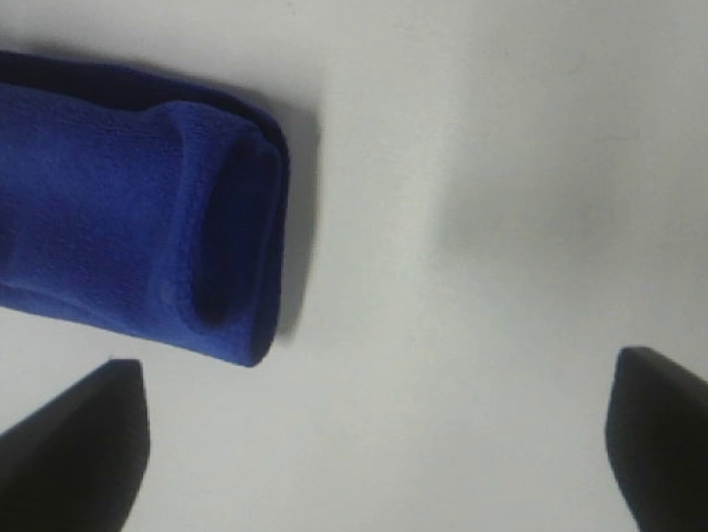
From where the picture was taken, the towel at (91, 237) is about 20 cm away.
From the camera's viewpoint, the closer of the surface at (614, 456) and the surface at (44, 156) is the surface at (614, 456).
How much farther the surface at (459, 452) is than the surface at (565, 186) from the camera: 3 cm.
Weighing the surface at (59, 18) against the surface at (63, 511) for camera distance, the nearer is the surface at (63, 511).
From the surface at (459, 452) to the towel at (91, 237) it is 13 cm.
